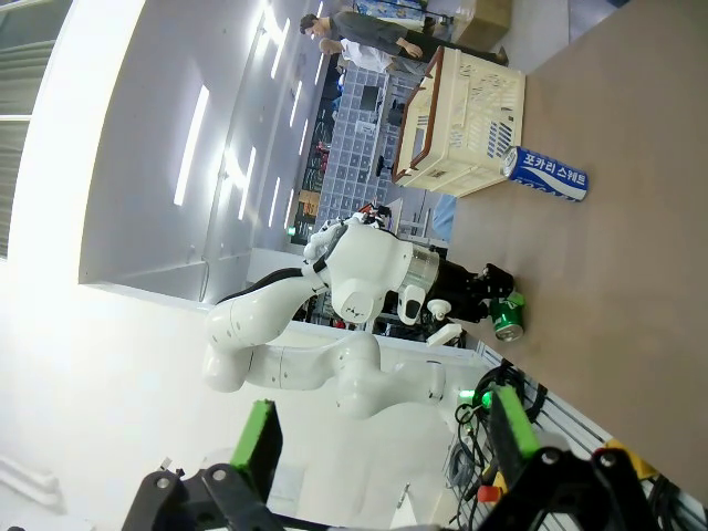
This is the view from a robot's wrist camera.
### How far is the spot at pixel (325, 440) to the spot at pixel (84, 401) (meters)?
1.4m

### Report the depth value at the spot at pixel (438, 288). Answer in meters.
0.6m

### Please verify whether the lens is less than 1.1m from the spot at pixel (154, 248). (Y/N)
N

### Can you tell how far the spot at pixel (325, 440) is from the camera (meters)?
2.0m

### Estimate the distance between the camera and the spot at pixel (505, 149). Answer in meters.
0.7m

